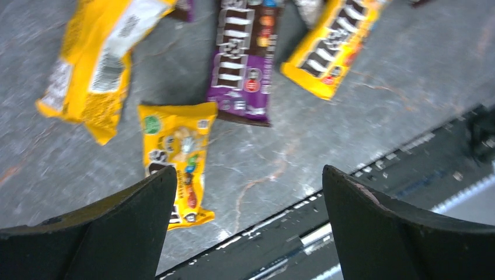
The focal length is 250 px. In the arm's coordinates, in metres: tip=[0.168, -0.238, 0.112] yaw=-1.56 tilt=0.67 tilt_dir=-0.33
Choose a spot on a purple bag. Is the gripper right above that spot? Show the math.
Purple bag: at (248, 17)
Going straight down, the gripper lands at: (222, 134)
Offset right in the image ≈ 0.020 m
Offset up in the image ≈ 0.099 m
Image right, in the arm's axes = (cos(yaw), sin(yaw)) = (cos(-1.56), sin(-1.56)) = (0.011, -1.000)
Image up, in the arm's axes = (-sin(yaw), cos(yaw)) = (1.000, 0.011)
Move = offset right × image right + offset up × image up = 0.020 × (0.011, -1.000) + 0.099 × (1.000, 0.011) = (0.099, -0.019) m
Target = tip + move = (0.168, -0.238) + (0.099, -0.019) = (0.267, -0.257) m
Length of the move = √(0.099² + (-0.019)²) = 0.101 m
Lined up (within 0.02 m)? 0.101 ≥ 0.02, so no
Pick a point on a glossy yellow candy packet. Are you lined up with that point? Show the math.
Glossy yellow candy packet: at (110, 23)
Going straight down, the gripper lands at: (222, 134)
Offset right in the image ≈ -0.076 m
Offset up in the image ≈ 0.089 m
Image right, in the arm's axes = (cos(yaw), sin(yaw)) = (cos(-1.56), sin(-1.56)) = (0.011, -1.000)
Image up, in the arm's axes = (-sin(yaw), cos(yaw)) = (1.000, 0.011)
Move = offset right × image right + offset up × image up = -0.076 × (0.011, -1.000) + 0.089 × (1.000, 0.011) = (0.088, 0.077) m
Target = tip + move = (0.168, -0.238) + (0.088, 0.077) = (0.256, -0.161) m
Length of the move = √(0.088² + 0.077²) = 0.117 m
Lined up (within 0.02 m)? 0.117 ≥ 0.02, so no
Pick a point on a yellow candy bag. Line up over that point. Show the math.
Yellow candy bag: at (317, 66)
Going straight down, the gripper lands at: (222, 134)
Offset right in the image ≈ 0.084 m
Offset up in the image ≈ 0.062 m
Image right, in the arm's axes = (cos(yaw), sin(yaw)) = (cos(-1.56), sin(-1.56)) = (0.011, -1.000)
Image up, in the arm's axes = (-sin(yaw), cos(yaw)) = (1.000, 0.011)
Move = offset right × image right + offset up × image up = 0.084 × (0.011, -1.000) + 0.062 × (1.000, 0.011) = (0.063, -0.083) m
Target = tip + move = (0.168, -0.238) + (0.063, -0.083) = (0.231, -0.321) m
Length of the move = √(0.063² + (-0.083)²) = 0.104 m
Already lined up (within 0.02 m)? 0.104 ≥ 0.02, so no
